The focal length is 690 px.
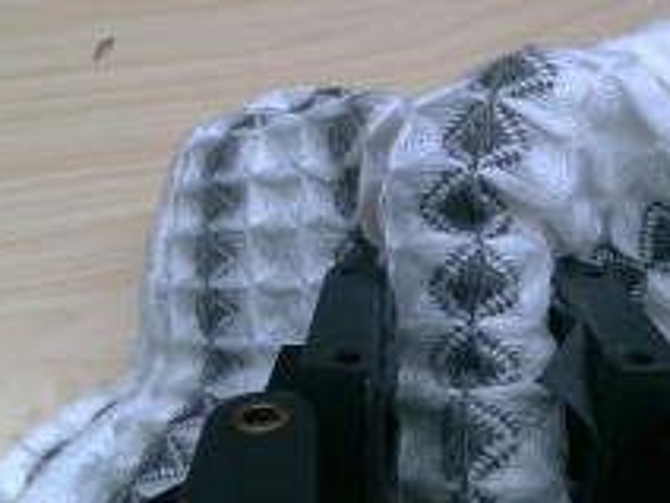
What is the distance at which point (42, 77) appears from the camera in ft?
0.817

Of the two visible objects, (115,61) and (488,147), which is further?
(115,61)

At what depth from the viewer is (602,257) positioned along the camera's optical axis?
9.3cm

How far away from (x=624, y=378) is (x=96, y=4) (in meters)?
0.270

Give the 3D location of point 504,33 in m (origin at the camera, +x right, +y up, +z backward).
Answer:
(0.072, 0.093, -0.288)

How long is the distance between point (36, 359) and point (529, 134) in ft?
0.451

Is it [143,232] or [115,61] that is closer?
[143,232]

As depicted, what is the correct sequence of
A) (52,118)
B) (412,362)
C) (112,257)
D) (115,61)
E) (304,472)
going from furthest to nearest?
(115,61), (52,118), (112,257), (412,362), (304,472)

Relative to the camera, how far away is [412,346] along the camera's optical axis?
85 millimetres

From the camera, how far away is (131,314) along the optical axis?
184 millimetres

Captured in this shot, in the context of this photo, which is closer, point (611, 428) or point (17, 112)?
point (611, 428)

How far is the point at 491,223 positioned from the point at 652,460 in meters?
0.033

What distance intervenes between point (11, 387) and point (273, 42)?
162 millimetres

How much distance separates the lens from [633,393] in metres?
0.069

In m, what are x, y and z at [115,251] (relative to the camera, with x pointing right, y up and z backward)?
(-0.061, 0.000, -0.198)

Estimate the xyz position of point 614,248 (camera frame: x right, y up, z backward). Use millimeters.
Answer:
(39, 0, -93)

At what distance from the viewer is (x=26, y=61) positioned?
10.04 inches

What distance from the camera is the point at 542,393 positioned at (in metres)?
0.080

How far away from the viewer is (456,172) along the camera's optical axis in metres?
0.087

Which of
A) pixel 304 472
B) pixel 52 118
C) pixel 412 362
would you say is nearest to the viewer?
pixel 304 472

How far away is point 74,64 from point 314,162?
17.1cm

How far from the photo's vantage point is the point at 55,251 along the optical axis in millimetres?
197
